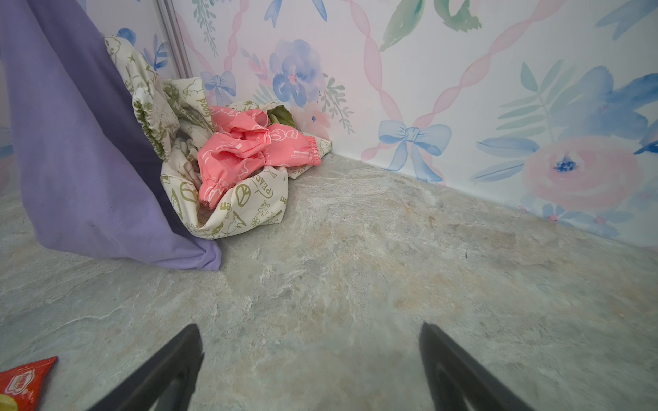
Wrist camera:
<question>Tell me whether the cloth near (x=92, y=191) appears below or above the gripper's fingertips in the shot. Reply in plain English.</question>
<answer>The cloth near (x=92, y=191) appears above the gripper's fingertips in the shot.</answer>
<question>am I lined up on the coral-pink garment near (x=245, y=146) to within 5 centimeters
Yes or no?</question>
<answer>No.</answer>
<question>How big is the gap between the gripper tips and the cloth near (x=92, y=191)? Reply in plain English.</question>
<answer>The straight-line distance between the gripper tips and the cloth near (x=92, y=191) is 29.2 centimeters.</answer>
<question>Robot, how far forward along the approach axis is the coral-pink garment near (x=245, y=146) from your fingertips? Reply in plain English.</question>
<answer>Counting only the direction the gripper points, the coral-pink garment near (x=245, y=146) is ahead of the jaw tips by 34.0 centimeters.</answer>
